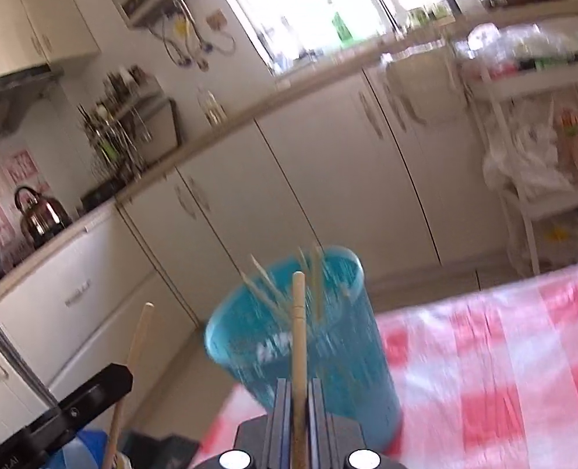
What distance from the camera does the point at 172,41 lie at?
1.545 meters

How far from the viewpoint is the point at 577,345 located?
0.241m

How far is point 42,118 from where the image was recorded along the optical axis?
167.0cm

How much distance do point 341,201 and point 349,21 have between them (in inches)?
34.30

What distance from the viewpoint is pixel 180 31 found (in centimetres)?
150.7

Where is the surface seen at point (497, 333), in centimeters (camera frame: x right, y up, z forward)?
(21.6, -9.4, 31.6)

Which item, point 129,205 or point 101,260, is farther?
point 129,205

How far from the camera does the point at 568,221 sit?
73.4cm

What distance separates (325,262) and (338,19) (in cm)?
144.3

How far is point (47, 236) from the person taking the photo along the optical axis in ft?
4.352

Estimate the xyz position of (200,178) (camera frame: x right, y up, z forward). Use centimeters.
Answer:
(-31.7, 20.7, 125.8)

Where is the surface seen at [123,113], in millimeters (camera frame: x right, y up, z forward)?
(-840, 661, 1647)

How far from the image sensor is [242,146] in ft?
3.778

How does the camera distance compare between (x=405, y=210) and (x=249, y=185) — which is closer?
(x=405, y=210)

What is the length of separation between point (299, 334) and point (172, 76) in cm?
184.0

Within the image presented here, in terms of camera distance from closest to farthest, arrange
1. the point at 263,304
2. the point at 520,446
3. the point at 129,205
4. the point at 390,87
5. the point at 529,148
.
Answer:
the point at 520,446, the point at 263,304, the point at 529,148, the point at 390,87, the point at 129,205

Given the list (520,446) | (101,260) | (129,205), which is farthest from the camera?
(129,205)

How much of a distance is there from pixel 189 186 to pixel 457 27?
1.024 metres

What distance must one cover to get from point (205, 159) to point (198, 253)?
1.340 ft

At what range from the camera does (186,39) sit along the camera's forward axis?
5.005 ft

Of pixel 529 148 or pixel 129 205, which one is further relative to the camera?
pixel 129 205

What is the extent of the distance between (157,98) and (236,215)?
93.7 centimetres

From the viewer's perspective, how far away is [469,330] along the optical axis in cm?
34.0
